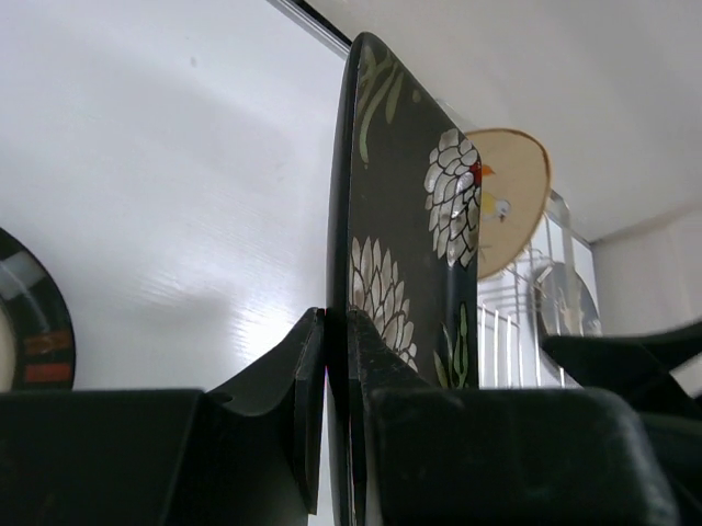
The depth at the spot at pixel x=124, y=117 is 373 mm.
Looking at the spot at pixel x=110, y=136 and the spot at pixel x=302, y=250, the camera sits closer to the spot at pixel x=110, y=136.
The spot at pixel x=644, y=238 lies at roughly 926 mm from the camera.
The spot at pixel x=176, y=199 and the spot at pixel x=302, y=250 sit about 134 mm from each other.
Taking depth into account, the spot at pixel x=644, y=238 and the spot at pixel x=196, y=58 are 944 mm apart.
